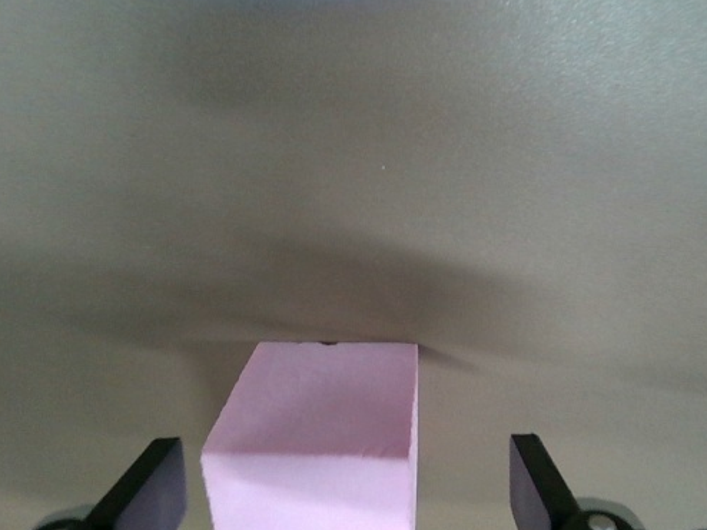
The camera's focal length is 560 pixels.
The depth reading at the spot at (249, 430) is 170mm.
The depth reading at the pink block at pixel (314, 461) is 157mm.
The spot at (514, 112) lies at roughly 169mm from the camera.
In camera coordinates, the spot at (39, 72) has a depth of 183mm.
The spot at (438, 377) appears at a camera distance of 215mm.
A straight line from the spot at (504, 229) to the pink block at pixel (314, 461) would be 96mm long.
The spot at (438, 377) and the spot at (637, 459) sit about 90mm from each other.
